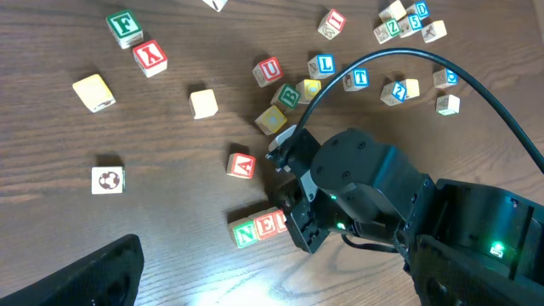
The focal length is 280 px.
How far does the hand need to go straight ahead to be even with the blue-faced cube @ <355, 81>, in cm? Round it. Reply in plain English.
The blue-faced cube @ <355, 81> lies ahead of the gripper tips, along the gripper axis, by 40 cm.

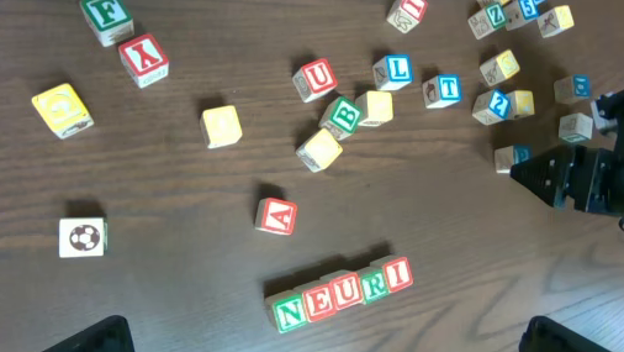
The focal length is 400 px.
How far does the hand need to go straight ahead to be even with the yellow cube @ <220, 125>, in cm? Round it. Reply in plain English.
The yellow cube @ <220, 125> lies ahead of the gripper tips, along the gripper axis, by 29 cm.

